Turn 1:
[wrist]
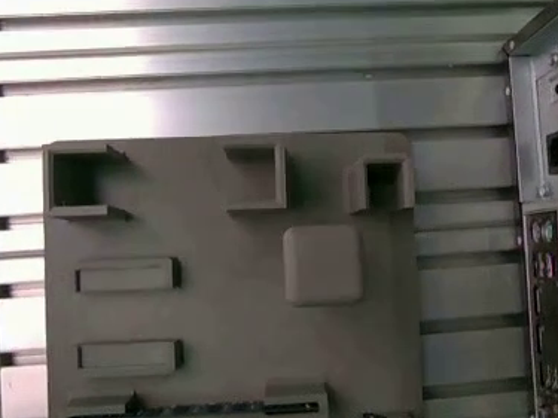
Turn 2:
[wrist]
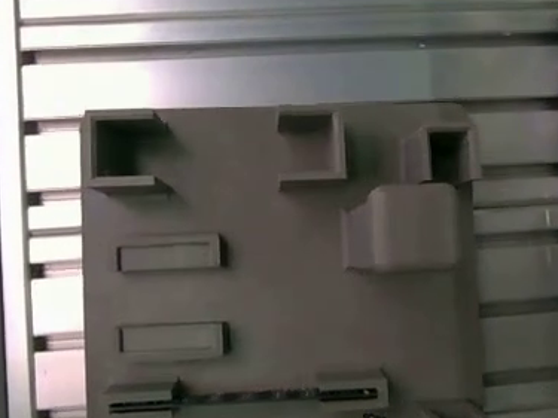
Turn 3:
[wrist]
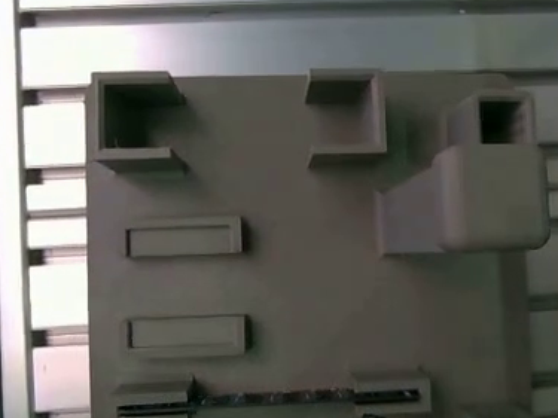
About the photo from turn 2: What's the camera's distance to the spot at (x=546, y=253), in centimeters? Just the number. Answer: 33.5
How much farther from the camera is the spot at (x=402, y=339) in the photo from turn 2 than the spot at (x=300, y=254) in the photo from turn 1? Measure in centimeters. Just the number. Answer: 11.2
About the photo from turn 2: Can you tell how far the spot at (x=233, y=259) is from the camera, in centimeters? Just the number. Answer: 32.3
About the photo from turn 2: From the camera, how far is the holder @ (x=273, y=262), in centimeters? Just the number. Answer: 32.3
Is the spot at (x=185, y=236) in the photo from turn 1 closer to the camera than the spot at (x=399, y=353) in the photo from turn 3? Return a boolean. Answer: False
